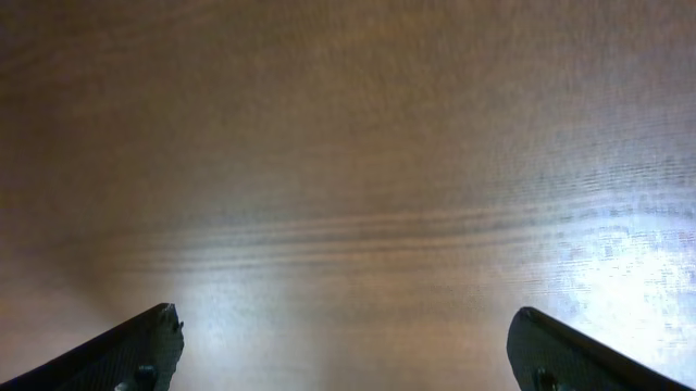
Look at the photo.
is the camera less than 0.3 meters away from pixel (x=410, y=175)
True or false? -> True
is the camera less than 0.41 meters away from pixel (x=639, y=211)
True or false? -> True
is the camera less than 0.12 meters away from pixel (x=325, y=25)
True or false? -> False
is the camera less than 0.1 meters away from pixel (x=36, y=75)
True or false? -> False
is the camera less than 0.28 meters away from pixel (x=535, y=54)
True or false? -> True
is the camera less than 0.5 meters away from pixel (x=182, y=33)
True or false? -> True
